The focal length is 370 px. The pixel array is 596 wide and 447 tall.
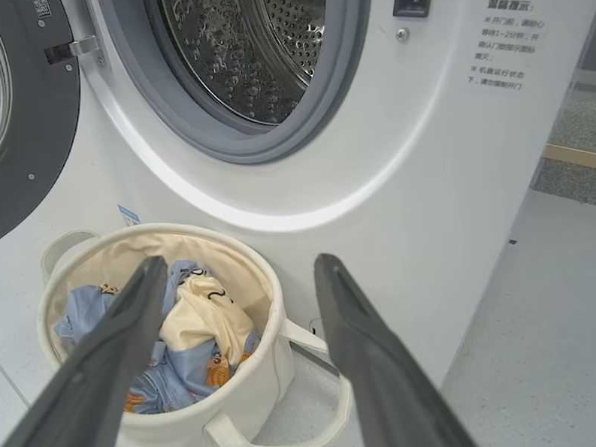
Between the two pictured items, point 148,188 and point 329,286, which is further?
point 148,188

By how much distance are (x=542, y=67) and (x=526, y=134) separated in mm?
40

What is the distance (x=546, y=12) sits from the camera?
0.223 metres

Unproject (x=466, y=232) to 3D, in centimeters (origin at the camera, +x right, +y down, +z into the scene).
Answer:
(13.3, 0.8, 32.0)

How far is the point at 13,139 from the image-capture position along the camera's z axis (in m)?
0.431

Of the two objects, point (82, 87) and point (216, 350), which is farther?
point (82, 87)

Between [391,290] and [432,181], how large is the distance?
137mm

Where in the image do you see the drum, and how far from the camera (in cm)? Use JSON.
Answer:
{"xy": [243, 25], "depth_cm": 76.6}

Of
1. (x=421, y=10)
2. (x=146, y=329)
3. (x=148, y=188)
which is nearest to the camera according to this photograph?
(x=146, y=329)

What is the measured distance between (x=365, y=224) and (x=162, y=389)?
0.276 m

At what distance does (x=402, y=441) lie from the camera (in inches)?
2.56

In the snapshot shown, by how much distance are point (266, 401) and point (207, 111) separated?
412 mm

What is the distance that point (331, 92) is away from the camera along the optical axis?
13.36 inches

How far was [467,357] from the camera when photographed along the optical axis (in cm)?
60.9

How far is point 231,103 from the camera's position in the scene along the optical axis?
0.560 meters

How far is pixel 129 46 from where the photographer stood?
1.494ft

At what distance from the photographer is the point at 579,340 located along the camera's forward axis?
2.094 feet

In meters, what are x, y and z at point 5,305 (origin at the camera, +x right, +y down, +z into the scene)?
(-0.628, 0.175, 0.698)
